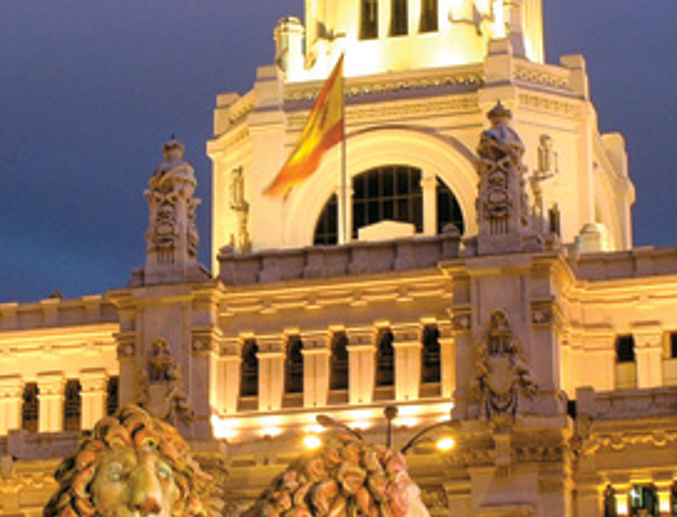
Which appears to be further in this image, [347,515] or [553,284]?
[553,284]

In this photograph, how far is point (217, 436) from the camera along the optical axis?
68.4m

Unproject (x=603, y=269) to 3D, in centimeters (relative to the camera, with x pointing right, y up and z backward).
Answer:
(859, -36, -7108)

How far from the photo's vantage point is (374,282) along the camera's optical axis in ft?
227

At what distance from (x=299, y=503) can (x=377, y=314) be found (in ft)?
172

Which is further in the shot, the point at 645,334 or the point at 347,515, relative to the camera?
the point at 645,334

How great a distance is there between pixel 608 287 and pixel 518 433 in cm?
804

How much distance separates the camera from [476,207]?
2809 inches

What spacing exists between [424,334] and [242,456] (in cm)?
687

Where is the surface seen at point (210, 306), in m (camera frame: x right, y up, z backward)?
(-4.03, -1.52, -69.03)

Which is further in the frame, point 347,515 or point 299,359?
point 299,359

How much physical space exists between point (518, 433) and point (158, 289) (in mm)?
12569

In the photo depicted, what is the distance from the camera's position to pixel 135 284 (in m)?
69.7

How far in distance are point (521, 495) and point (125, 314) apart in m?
14.3

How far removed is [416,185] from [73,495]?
62.9 metres

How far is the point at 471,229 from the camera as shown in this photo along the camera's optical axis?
247ft

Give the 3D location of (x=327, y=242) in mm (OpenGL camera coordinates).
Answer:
(-405, 586, -79332)

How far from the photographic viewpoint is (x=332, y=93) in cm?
7262

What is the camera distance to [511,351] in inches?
2590

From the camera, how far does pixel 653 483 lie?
66.1 metres

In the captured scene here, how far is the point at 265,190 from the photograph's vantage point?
7747 centimetres
